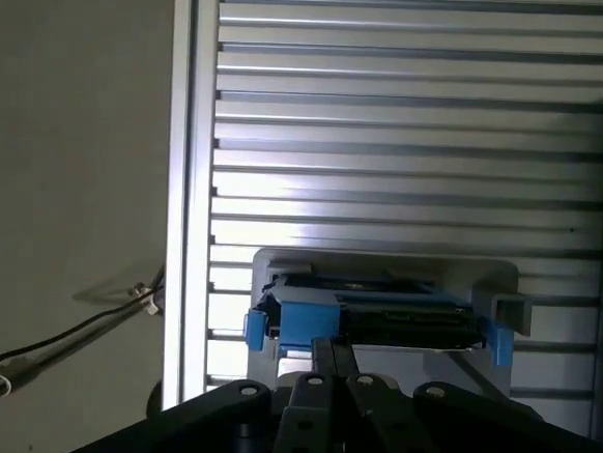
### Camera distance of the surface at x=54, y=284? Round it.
117 centimeters

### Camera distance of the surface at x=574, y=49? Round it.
34 centimeters

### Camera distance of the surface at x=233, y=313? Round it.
34 centimeters

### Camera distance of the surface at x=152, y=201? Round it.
116 centimeters

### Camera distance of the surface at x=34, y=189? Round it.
117 centimeters

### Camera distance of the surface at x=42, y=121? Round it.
117 centimeters

